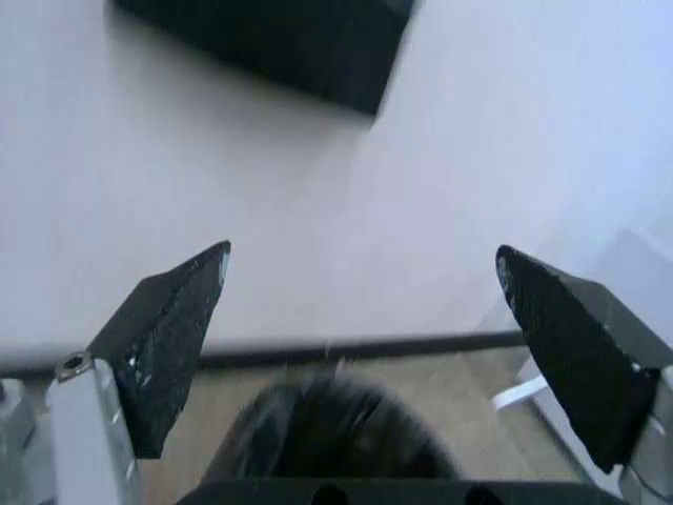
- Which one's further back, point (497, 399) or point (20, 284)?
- Point (497, 399)
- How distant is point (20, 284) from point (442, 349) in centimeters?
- 84.6 centimeters
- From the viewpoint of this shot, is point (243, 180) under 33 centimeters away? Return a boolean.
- False
